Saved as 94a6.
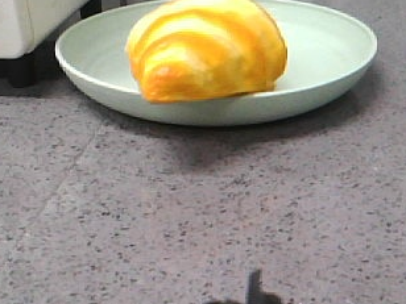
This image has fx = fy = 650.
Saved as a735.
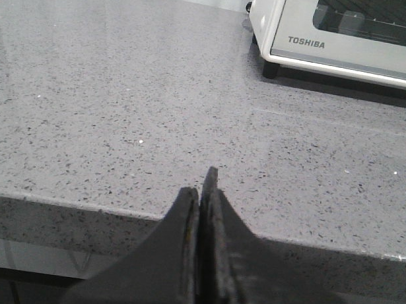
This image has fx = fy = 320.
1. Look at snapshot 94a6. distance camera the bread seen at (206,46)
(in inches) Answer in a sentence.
Its depth is about 11.8 inches.
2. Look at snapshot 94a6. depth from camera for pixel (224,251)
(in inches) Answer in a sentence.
The camera is 10.0 inches from pixel (224,251).
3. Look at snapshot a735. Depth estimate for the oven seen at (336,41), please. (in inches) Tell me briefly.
Somewhere near 13.6 inches.
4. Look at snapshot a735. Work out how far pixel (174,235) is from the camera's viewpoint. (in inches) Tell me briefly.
Looks like 3.3 inches.
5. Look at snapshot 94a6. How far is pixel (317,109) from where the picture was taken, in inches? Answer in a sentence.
I'd estimate 14.7 inches.
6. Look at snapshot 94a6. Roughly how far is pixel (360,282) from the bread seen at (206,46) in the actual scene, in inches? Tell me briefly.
About 5.1 inches, straight-line.
